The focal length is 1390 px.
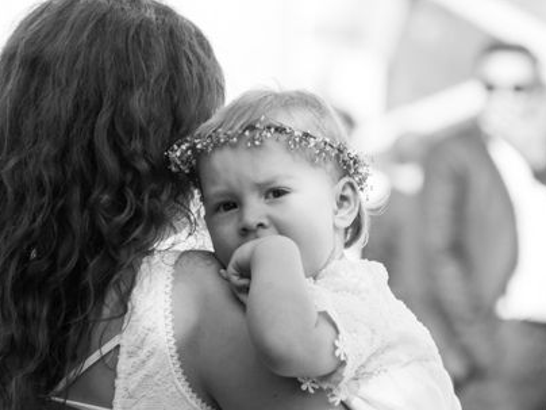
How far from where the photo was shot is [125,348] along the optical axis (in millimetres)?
1476

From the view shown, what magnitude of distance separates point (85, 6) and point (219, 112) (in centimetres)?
19

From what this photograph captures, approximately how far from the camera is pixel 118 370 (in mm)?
1476

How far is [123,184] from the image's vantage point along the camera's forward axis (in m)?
1.54

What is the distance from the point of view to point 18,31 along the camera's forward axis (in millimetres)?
1618

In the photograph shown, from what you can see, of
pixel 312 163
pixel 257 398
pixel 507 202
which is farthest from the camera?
pixel 507 202

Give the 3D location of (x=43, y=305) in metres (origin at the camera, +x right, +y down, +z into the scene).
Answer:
(-0.25, 0.11, 1.52)

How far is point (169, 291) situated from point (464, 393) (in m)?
3.69

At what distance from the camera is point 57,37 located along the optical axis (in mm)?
1568

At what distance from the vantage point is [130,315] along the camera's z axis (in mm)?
1482

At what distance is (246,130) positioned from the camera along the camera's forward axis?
62.9 inches

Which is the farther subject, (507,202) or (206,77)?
(507,202)

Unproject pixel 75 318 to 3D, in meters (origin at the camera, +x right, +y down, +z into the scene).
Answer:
(-0.21, 0.12, 1.50)

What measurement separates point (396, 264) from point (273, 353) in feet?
12.2

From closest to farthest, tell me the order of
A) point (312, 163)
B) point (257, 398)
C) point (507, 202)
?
point (257, 398) → point (312, 163) → point (507, 202)

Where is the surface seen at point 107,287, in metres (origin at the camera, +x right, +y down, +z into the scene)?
(-0.18, 0.09, 1.51)

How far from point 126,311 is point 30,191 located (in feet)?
0.59

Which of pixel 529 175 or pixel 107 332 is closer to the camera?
pixel 107 332

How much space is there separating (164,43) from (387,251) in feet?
11.7

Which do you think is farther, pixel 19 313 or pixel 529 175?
pixel 529 175

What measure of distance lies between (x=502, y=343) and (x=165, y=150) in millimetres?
3636

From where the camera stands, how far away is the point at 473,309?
4.99m

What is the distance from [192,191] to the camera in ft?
5.39
